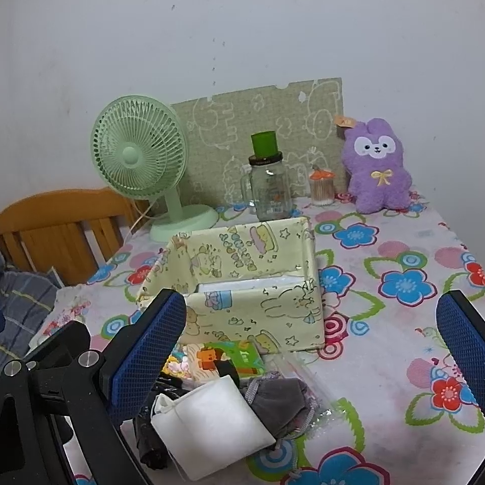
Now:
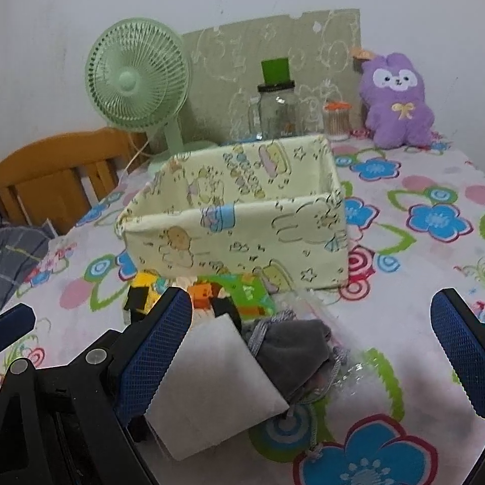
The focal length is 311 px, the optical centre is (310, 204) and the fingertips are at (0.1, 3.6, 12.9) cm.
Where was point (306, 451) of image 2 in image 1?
[289, 473]
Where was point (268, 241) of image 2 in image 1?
[259, 316]
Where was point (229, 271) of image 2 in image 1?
[228, 338]
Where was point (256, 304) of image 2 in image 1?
[250, 366]
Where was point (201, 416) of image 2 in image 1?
[211, 448]
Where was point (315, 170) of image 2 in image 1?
[298, 247]
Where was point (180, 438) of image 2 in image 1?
[195, 464]
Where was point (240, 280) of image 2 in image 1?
[237, 346]
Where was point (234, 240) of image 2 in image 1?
[231, 316]
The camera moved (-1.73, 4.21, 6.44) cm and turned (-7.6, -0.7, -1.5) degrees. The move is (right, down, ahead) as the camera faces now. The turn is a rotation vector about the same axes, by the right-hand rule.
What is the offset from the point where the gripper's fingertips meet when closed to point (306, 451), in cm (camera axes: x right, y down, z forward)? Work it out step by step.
In image 1: (289, 473)
Lens distortion: too large to triangulate
Depth by eye ≈ 14.8 cm
Right of the camera ≈ -0.3 cm
Down from the camera ≈ 15.3 cm
Offset = (right, down, depth) − fingertips = (-0.3, 15.3, 14.8) − (0.1, 3.6, 12.9) = (-0.4, 11.7, 1.9) cm
Between the fingers? no
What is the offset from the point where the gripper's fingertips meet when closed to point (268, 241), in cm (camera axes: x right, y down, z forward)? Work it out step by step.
In image 1: (259, 316)
Lens distortion: too large to triangulate
Depth by eye ≈ 24.4 cm
Right of the camera = (x − centre x) × depth / focal length = (268 − 310) × 24.4 / 311 = -3.3 cm
Down from the camera = (y − centre y) × depth / focal length = (241 − 204) × 24.4 / 311 = 2.9 cm
Offset = (right, down, depth) − fingertips = (-3.3, 2.9, 24.4) − (0.1, 3.6, 12.9) = (-3.4, -0.7, 11.5) cm
Between the fingers? no
